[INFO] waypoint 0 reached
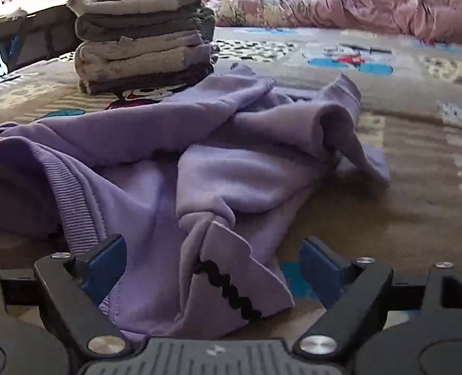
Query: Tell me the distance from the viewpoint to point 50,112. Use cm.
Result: 52.7 cm.
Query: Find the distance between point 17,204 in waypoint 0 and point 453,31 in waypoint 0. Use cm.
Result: 139.5 cm.
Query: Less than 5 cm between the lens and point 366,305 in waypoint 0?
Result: Nope.
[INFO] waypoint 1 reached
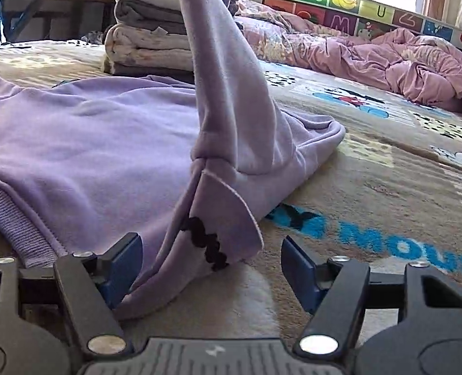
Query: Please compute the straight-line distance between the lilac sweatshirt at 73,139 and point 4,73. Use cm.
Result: 32.3 cm.
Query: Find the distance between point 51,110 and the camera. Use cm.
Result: 32.9 cm.
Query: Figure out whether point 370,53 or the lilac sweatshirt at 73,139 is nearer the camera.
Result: The lilac sweatshirt at 73,139.
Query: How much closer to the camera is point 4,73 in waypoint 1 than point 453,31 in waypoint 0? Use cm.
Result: 58.2 cm.
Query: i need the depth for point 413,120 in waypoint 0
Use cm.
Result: 40.0 cm.
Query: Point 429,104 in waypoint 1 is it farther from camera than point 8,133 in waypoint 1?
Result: Yep.
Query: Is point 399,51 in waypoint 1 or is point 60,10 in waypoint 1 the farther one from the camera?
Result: Point 60,10 in waypoint 1.
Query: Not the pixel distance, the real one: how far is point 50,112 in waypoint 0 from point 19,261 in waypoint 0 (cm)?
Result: 37.8 cm.
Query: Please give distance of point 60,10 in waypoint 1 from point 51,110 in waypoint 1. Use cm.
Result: 212.8 cm.
